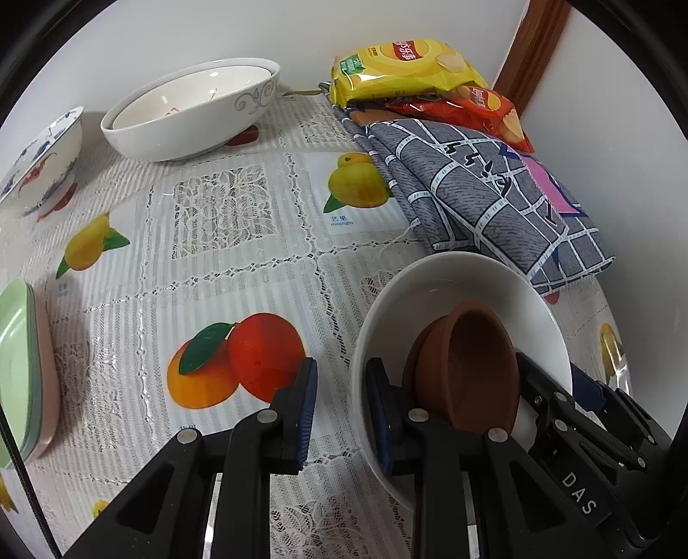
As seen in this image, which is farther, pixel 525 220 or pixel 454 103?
pixel 454 103

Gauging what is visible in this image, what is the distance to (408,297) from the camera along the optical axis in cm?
12.7

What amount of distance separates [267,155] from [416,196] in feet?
0.446

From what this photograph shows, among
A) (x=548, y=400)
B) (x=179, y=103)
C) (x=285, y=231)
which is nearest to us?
(x=548, y=400)

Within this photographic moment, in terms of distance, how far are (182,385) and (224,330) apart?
0.136ft

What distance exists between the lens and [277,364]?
140 mm

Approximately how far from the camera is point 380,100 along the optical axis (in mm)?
262

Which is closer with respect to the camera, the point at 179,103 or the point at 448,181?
the point at 448,181

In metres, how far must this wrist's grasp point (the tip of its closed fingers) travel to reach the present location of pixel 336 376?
0.014

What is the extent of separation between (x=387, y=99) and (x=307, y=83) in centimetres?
12.7

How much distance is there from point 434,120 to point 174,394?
38.1cm

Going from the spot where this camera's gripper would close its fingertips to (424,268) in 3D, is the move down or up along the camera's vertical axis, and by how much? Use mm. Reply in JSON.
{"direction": "up", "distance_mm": 49}

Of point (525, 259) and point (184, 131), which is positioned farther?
point (184, 131)

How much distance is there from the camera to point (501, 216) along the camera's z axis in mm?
132

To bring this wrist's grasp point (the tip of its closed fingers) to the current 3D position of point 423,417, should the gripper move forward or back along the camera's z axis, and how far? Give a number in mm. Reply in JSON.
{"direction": "back", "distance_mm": 55}

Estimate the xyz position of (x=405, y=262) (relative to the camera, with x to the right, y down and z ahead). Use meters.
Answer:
(0.046, -0.026, 0.180)

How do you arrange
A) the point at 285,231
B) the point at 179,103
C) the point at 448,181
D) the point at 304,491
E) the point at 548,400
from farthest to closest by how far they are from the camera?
the point at 179,103 > the point at 285,231 > the point at 448,181 > the point at 304,491 > the point at 548,400

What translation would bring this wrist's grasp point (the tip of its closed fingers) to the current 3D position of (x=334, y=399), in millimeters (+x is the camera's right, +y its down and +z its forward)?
(-3, 19, 6)

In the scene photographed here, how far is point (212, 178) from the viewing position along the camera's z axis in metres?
0.190

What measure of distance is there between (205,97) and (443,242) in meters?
0.327

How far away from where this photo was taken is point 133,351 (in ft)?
0.415

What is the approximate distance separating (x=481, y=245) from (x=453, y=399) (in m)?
0.095

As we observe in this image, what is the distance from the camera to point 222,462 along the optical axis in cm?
6.3

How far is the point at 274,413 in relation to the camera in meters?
0.078

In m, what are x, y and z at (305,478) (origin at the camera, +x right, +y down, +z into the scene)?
(-0.018, 0.094, 0.116)

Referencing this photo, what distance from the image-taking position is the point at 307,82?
0.286 m

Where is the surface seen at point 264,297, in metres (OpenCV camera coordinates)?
(-0.046, -0.001, 0.155)
